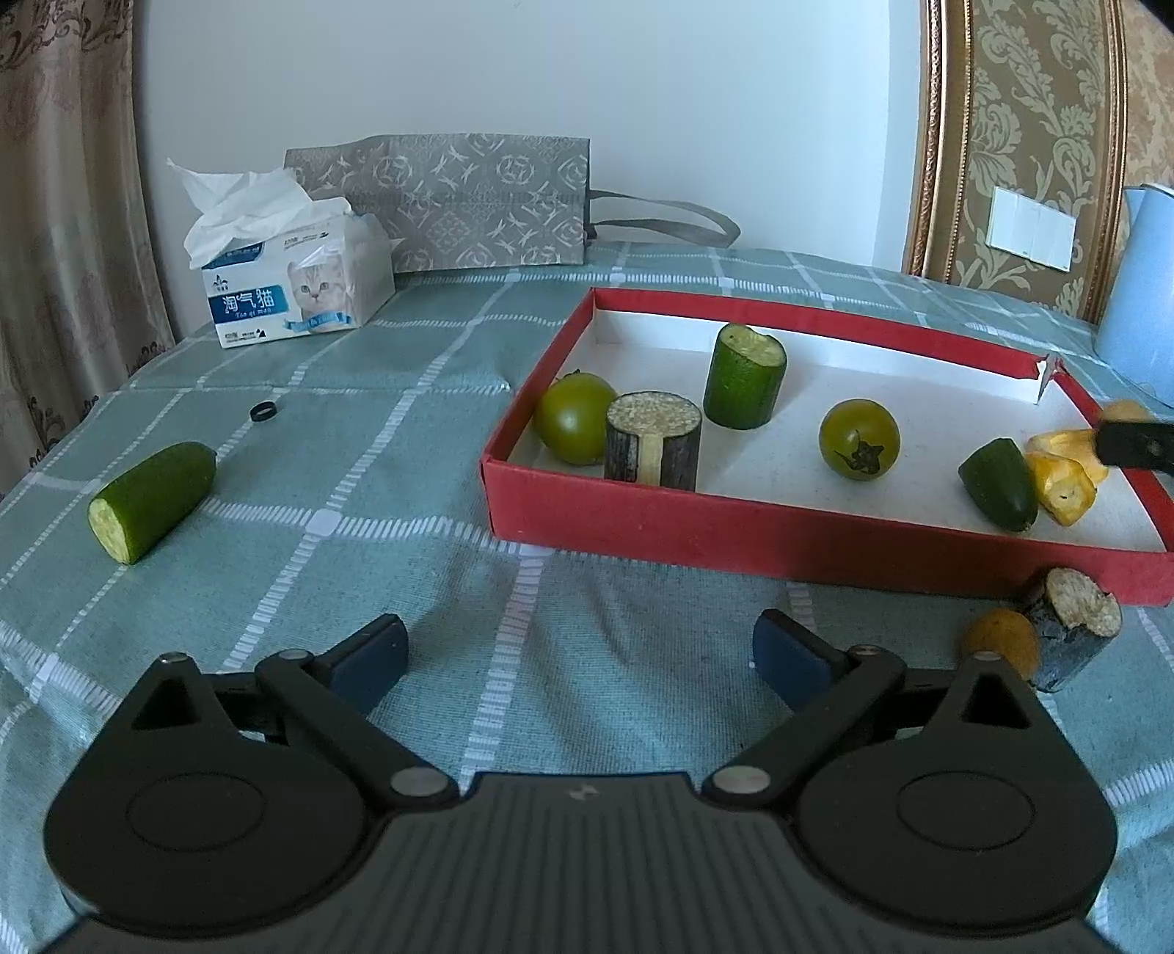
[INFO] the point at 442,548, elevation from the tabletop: 0 cm
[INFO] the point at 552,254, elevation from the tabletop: 2 cm
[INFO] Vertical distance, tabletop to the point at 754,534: 2 cm
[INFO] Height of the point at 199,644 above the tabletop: 0 cm
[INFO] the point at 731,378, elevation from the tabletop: 3 cm
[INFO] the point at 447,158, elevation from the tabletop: 11 cm
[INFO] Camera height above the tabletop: 13 cm
